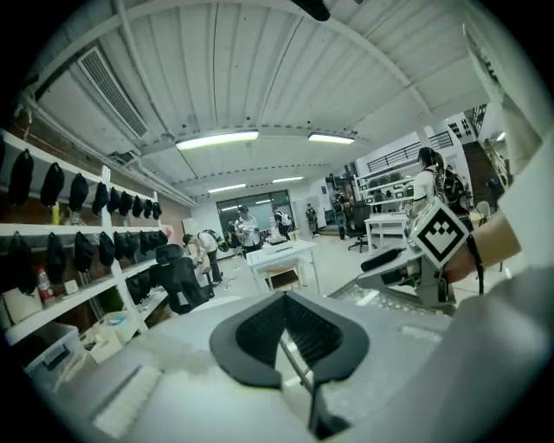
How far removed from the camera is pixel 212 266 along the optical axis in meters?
2.78

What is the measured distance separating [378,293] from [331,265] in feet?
6.58

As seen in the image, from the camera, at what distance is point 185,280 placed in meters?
1.17

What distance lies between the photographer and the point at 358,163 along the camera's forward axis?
6.02 m

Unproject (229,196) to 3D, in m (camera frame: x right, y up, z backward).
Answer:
(-1.904, 1.140, -4.565)

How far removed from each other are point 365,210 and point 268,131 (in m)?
2.67

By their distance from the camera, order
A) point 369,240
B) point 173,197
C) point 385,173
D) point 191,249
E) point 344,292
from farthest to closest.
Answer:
point 191,249 > point 173,197 > point 385,173 > point 369,240 > point 344,292

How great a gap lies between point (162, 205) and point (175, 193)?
1.542 feet

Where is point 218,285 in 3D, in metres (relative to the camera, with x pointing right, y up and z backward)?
(-1.417, -1.297, -2.646)

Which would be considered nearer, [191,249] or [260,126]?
[260,126]

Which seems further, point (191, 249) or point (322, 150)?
point (191, 249)

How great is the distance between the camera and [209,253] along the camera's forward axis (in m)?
2.75

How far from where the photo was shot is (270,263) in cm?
132.2

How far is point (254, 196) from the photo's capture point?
4764mm

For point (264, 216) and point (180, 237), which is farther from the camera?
point (264, 216)

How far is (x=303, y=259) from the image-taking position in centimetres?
160.9

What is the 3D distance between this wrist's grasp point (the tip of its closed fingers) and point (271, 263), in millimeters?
1262

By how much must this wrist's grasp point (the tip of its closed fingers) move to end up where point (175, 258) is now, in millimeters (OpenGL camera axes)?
(-1100, -262, -1002)

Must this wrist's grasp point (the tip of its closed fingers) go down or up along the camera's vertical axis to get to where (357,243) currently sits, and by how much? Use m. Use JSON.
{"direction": "down", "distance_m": 0.330}

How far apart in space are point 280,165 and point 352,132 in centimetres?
235.6

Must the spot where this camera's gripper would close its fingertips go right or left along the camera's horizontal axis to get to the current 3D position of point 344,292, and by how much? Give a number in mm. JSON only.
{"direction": "right", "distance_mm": 378}

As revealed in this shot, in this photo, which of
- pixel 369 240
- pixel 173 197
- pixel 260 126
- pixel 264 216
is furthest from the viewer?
pixel 264 216

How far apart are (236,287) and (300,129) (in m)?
3.43

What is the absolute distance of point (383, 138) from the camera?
270.1 centimetres

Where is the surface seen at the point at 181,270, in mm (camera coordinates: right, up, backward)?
(-1043, -446, -1132)

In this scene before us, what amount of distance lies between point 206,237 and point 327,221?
452.2 centimetres

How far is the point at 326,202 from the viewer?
5334 millimetres
